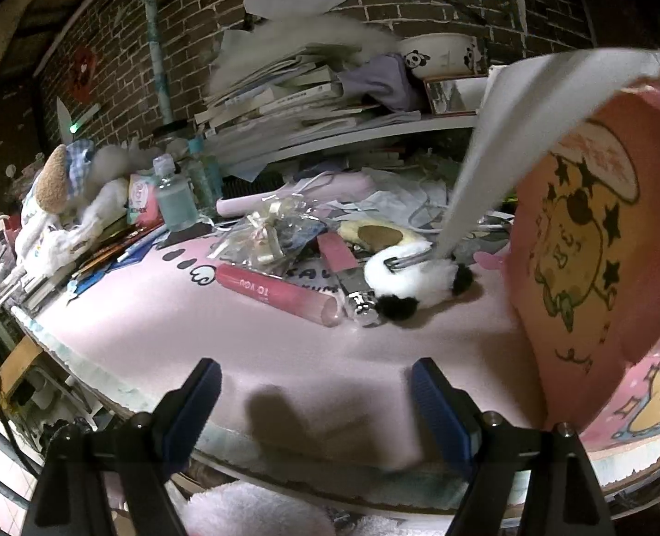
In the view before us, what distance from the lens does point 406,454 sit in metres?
0.091

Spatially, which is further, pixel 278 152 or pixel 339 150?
pixel 339 150

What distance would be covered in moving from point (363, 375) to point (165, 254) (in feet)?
0.893

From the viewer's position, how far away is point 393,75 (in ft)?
1.008

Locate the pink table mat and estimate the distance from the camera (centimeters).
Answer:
(272, 350), 15.0 centimeters

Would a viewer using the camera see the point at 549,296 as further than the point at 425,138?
No

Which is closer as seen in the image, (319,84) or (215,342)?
(215,342)

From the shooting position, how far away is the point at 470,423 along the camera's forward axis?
0.220 feet

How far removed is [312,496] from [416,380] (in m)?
0.064

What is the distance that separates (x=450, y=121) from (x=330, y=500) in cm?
33.7

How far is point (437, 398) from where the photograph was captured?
0.280 ft

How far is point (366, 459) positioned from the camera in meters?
0.092

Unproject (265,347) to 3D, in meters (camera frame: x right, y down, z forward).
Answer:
(-0.036, 0.045, 0.152)

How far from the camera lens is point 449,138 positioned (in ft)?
1.082

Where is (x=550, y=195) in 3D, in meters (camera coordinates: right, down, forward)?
(0.112, -0.038, 0.108)

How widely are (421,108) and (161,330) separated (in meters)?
0.402

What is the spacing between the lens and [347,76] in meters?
0.321

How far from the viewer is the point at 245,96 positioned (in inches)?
14.02
